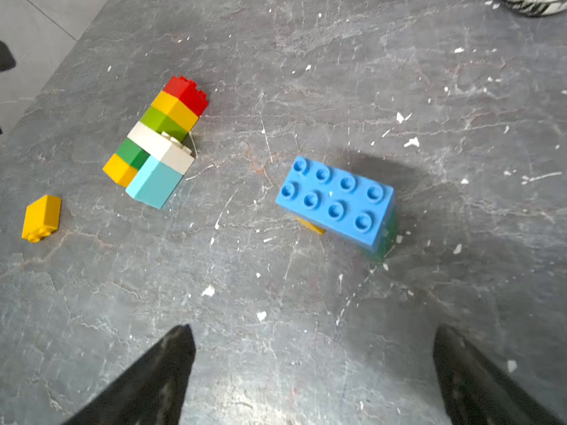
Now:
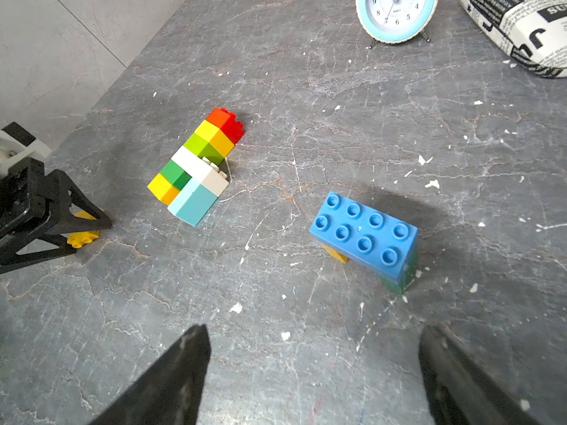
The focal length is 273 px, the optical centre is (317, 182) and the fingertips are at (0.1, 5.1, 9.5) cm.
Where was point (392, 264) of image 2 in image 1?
[367, 229]
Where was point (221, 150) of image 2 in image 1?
[182, 123]
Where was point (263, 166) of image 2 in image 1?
[231, 138]
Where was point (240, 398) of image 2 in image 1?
[216, 384]
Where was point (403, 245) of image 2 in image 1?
[378, 208]
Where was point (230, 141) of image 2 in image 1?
[192, 113]
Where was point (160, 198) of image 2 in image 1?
[117, 180]
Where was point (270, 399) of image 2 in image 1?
[248, 382]
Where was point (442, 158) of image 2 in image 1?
[421, 113]
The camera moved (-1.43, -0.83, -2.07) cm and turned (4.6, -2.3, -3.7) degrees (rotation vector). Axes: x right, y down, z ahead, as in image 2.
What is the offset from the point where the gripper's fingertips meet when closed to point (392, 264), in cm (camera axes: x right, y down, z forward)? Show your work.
In image 1: (367, 229)
Lens distortion: small
Without the rotation = (367, 229) rotated by (-4.6, 2.3, 3.7) degrees = (375, 256)
Parallax in x = 375 - 392 = -17 px
Pixels from centre = 375 - 317 = 58 px
Depth = (focal length * move right - pixels from centre * move ahead) / parallax = (273 * (-1.43) - 58 * (-2.07)) / (-17) = (-390.39 - (-120.06)) / (-17) = -270.33 / (-17) = 15.9 cm
Right of the camera: about 4.4 cm
Down from the camera: about 4.5 cm
Offset = (right, down, depth) - fingertips = (4.4, 4.5, 15.9) - (0.1, 5.1, 9.5) = (4.3, -0.6, 6.4) cm
Would closing now pinch that exact spot? no
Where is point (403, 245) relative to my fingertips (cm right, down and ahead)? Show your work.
In image 1: (378, 208)
Lens distortion: small
Without the rotation = (378, 208) rotated by (-4.6, 2.3, 3.7) degrees = (388, 235)
Parallax in x = 388 - 403 = -15 px
Pixels from centre = 388 - 317 = 71 px
Depth = (focal length * move right - pixels from centre * move ahead) / parallax = (273 * (-1.43) - 71 * (-2.07)) / (-15) = (-390.39 - (-146.97)) / (-15) = -243.42 / (-15) = 16.2 cm
Right of the camera: about 5.1 cm
Down from the camera: about 3.5 cm
Offset = (right, down, depth) - fingertips = (5.1, 3.5, 16.2) - (0.1, 5.1, 9.5) = (5.0, -1.6, 6.7) cm
Would closing now pinch that exact spot? no
